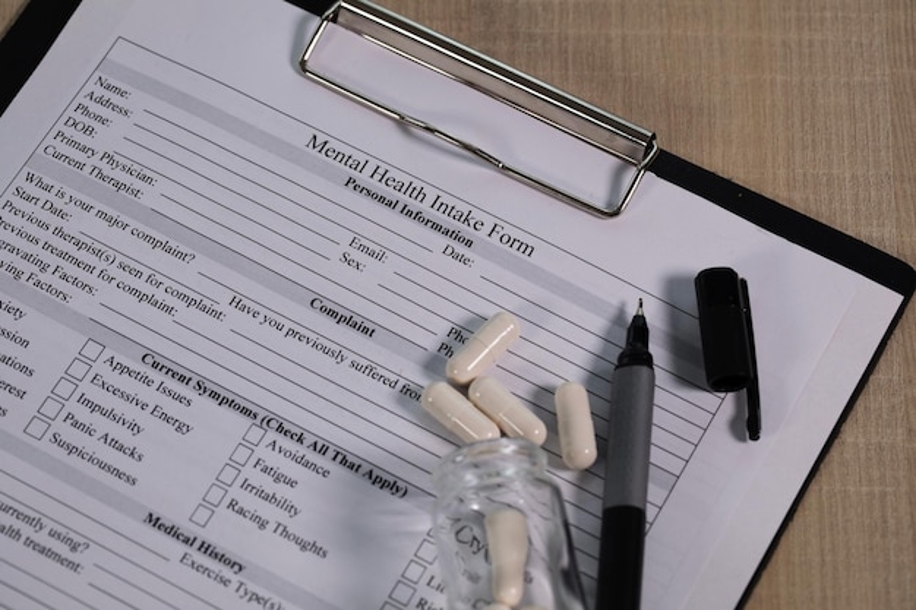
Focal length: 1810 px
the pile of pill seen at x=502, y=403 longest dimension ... 42 mm
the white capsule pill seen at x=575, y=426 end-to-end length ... 22 mm
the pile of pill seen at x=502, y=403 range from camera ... 450 mm
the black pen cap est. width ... 12 mm
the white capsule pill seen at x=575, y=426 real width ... 9 mm
